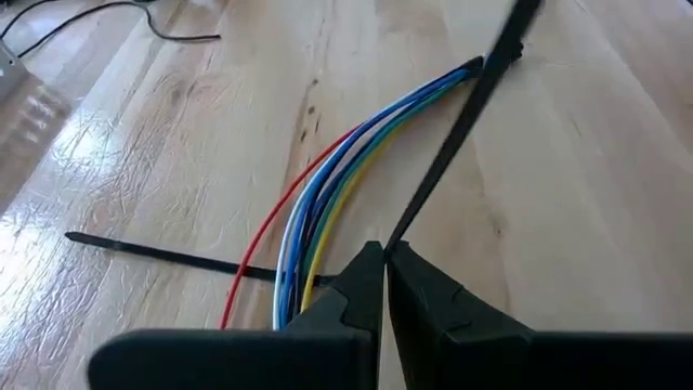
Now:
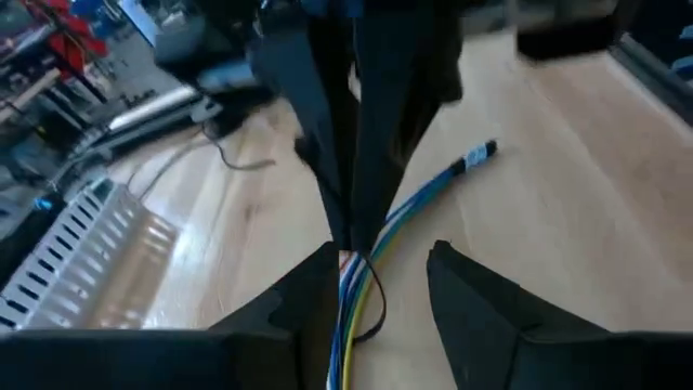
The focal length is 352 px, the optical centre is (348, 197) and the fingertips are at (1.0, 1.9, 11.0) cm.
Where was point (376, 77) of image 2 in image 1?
out of view
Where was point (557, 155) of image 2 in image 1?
[595, 73]
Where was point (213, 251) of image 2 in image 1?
[121, 136]
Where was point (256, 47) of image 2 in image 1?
out of view
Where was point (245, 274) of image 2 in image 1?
[164, 168]
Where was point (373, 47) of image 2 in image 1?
out of view
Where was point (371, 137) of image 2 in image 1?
out of view
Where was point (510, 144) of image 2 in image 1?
[536, 53]
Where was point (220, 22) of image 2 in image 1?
out of view
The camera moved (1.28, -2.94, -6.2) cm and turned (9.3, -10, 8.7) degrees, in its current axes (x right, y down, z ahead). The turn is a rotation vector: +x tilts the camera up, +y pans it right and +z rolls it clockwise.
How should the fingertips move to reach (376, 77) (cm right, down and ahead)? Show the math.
Same point in image 1: out of view, so can't triangulate
Depth by eye ≈ 10.9 cm
Right of the camera = (x - centre x) × depth / focal length = (376 - 348) × 10.9 / 352 = 0.9 cm
Down from the camera = (y - centre y) × depth / focal length = (77 - 197) × 10.9 / 352 = -3.7 cm
Offset = (right, down, depth) - fingertips = (0.9, -3.7, 10.9) - (1.0, 1.9, 11.0) = (-0.1, -5.6, -0.1) cm
Between the fingers? no
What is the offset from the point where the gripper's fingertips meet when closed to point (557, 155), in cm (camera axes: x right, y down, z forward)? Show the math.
Same point in image 1: (595, 73)
Lens distortion: small
With the camera's turn undone = (595, 73) rotated by (-9.3, 10, -8.7) degrees = (661, 78)
Parallax in x = 661 - 557 = 104 px
Pixels from centre = 661 - 348 = 313 px
Depth = (focal length × move right - pixels from centre × move ahead) / parallax = (352 × 1.28 - 313 × (-6.2)) / 104 = (450.56 - (-1940.6)) / 104 = 2391.16 / 104 = 23.0 cm
Right of the camera = (x - centre x) × depth / focal length = (557 - 348) × 23.0 / 352 = 13.7 cm
Down from the camera = (y - centre y) × depth / focal length = (155 - 197) × 23.0 / 352 = -2.7 cm
Offset = (right, down, depth) - fingertips = (13.7, -2.7, 23.0) - (1.0, 1.9, 11.0) = (12.7, -4.6, 12.0) cm
Between the fingers? no
